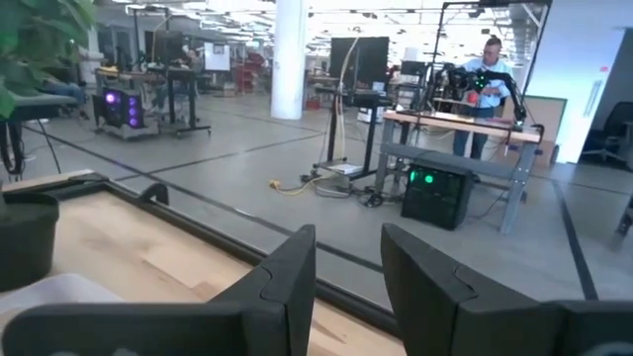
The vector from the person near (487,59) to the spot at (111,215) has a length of 3.65 m.
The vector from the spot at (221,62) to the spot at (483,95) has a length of 3.79 m.
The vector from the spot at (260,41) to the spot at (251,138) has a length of 1.72 m.
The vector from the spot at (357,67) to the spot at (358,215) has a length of 1.42 m.
